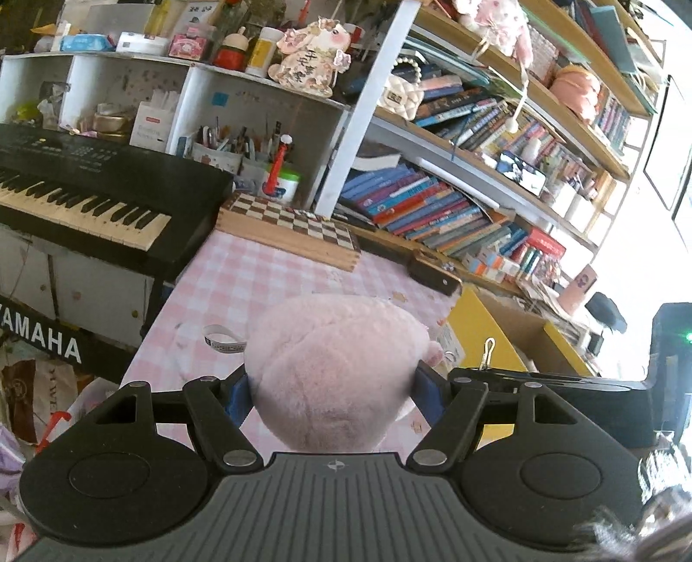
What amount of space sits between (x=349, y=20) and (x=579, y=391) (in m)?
0.929

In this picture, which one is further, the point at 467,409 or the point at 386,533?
the point at 467,409

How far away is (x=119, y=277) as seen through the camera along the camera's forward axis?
833 millimetres

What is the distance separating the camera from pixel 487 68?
0.538m

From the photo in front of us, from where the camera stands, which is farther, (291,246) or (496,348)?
(291,246)

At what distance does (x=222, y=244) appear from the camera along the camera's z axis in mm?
547

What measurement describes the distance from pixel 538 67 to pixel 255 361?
3.397 ft

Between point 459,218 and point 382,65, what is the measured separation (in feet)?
1.555

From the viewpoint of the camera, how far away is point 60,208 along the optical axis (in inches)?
15.80

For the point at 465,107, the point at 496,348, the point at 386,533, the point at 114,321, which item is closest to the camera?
the point at 386,533

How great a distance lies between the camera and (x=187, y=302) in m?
0.385

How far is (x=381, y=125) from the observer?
75.4 cm

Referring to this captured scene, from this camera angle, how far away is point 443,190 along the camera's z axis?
81.4 centimetres

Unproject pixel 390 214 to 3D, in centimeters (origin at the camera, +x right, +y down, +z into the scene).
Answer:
(14.9, -19.5, 83.4)

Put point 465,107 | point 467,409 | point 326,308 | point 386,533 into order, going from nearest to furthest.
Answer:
point 386,533, point 467,409, point 326,308, point 465,107

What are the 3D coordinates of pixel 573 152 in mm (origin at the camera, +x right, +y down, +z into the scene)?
(791, -447, 784)

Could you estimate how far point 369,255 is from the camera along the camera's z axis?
77.1cm

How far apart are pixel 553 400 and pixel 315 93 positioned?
0.676 m

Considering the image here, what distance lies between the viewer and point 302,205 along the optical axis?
0.805 metres

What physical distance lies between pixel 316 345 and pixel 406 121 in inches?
27.06

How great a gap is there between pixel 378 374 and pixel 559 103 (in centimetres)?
94.6

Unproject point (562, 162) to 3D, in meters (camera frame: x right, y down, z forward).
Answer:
(0.675, -0.370, 0.726)

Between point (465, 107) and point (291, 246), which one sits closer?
point (291, 246)
